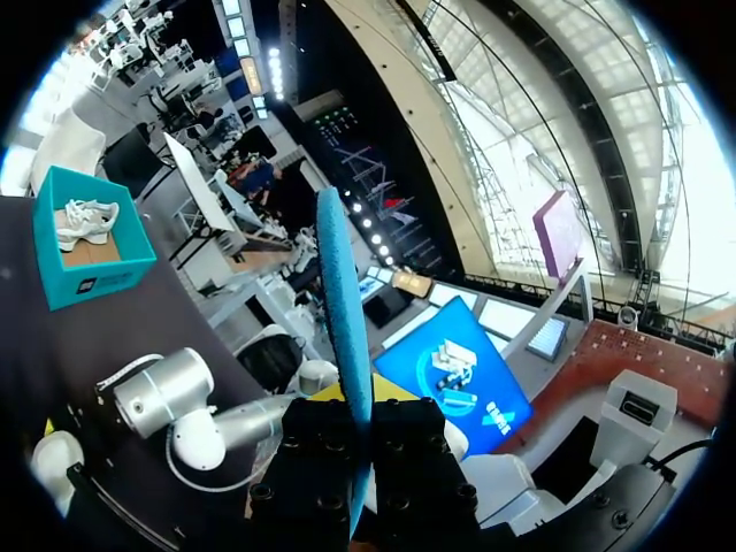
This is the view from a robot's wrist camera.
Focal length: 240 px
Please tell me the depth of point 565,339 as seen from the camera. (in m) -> 2.08
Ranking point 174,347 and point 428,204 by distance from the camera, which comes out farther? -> point 428,204
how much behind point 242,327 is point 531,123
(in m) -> 0.48
